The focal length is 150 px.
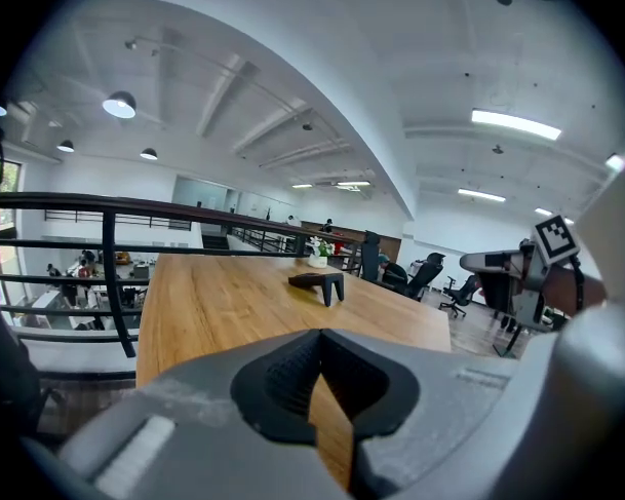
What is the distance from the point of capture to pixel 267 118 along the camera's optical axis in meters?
3.246

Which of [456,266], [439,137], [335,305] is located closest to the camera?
[335,305]

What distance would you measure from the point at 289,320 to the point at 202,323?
20.3 centimetres

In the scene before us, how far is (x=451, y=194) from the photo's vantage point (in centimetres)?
366.8

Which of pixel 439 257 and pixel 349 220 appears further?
pixel 349 220

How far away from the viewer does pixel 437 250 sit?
4.006 m

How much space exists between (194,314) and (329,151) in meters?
4.829

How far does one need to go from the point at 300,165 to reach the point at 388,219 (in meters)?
3.757

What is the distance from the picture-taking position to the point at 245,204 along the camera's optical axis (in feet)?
18.486

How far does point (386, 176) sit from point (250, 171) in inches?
215.39

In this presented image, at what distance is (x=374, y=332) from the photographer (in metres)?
0.390

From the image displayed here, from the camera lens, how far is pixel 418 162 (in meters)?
3.237

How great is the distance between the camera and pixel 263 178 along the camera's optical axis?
598.2 centimetres

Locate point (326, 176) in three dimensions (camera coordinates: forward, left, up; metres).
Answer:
(5.428, -0.531, 2.751)

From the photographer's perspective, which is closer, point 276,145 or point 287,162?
point 276,145

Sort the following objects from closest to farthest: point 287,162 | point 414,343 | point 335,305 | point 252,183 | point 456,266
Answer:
point 414,343
point 335,305
point 456,266
point 287,162
point 252,183

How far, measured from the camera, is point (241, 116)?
320.0 centimetres

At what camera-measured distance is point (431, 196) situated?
4.099m

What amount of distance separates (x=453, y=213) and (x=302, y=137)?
4.993 m

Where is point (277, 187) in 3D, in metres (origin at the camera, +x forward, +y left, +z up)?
(6.068, 1.441, 2.588)

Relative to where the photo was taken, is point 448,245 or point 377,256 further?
point 448,245

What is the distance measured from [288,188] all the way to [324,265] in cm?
590.6

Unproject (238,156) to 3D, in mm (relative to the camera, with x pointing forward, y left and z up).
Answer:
(5293, 2936, 3716)
